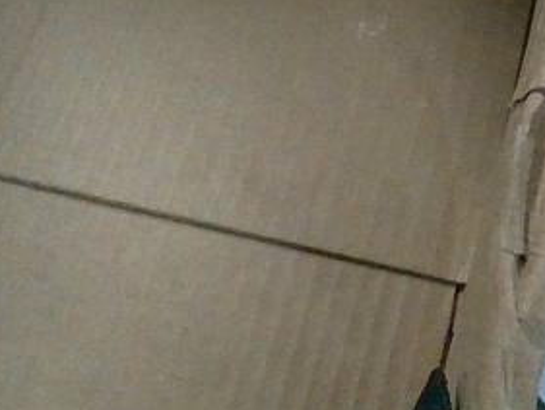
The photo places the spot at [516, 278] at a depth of 0.074 metres.
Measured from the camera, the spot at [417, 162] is 0.284 metres away.
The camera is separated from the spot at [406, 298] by 0.265 metres.
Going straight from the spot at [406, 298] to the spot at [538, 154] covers 0.188 metres.
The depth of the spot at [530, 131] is 0.083 metres.
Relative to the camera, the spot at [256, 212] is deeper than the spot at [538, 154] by 0.200 metres.
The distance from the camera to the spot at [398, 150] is 0.287 metres.
